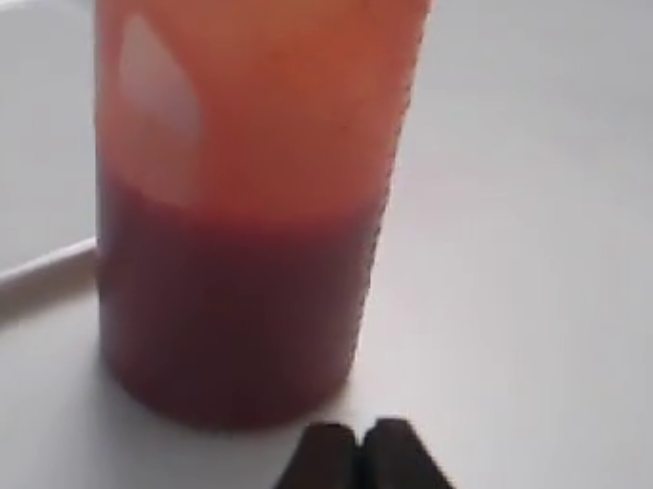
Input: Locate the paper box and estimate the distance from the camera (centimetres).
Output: I can't spot any paper box.
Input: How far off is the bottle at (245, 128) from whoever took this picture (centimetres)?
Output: 17.9 centimetres.
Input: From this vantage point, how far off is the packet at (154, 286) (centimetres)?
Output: The camera can't see the packet from here.
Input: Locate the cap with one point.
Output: I can't see the cap here.
